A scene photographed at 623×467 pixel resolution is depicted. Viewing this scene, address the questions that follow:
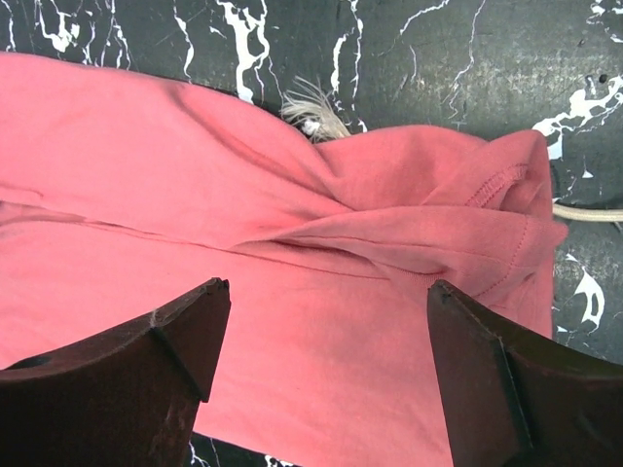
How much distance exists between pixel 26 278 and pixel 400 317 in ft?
0.922

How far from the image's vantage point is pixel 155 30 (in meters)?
0.246

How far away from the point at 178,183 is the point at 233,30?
0.293 feet

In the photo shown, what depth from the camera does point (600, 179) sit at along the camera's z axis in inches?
6.87

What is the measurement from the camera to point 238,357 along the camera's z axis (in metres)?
0.270

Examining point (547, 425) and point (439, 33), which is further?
point (439, 33)

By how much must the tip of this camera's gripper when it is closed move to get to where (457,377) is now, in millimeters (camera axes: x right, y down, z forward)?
(33, 19, -42)

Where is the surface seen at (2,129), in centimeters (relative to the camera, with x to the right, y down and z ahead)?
(-20.5, -6.9, 29.8)

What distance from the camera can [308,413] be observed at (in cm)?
25.7

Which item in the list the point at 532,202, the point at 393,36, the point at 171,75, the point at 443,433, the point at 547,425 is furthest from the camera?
the point at 171,75

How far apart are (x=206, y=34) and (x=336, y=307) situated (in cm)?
16.5

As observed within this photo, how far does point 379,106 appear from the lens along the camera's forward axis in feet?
0.675

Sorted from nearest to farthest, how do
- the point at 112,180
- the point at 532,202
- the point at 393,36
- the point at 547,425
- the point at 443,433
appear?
the point at 547,425
the point at 532,202
the point at 393,36
the point at 443,433
the point at 112,180

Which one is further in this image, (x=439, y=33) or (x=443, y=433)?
(x=443, y=433)

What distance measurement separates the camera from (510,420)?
72 millimetres

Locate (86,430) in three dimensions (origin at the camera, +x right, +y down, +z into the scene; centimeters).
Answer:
(-3.6, 3.1, 6.9)

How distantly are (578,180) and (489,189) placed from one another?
0.165 ft

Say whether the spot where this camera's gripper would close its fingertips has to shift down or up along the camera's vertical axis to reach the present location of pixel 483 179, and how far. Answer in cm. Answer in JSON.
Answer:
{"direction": "up", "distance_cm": 4.1}

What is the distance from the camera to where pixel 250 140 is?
0.220 meters

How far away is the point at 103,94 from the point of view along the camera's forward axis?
25.3cm

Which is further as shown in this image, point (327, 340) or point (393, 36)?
point (327, 340)

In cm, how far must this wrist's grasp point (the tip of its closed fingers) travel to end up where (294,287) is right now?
9.4

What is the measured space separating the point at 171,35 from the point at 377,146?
0.137m

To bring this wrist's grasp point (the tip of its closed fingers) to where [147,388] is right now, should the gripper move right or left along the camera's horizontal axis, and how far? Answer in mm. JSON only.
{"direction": "left", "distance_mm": 39}

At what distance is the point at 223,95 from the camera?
0.224 meters

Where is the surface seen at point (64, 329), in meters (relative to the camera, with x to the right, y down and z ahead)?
(-0.183, 0.072, 0.328)

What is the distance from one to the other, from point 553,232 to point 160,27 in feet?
0.754
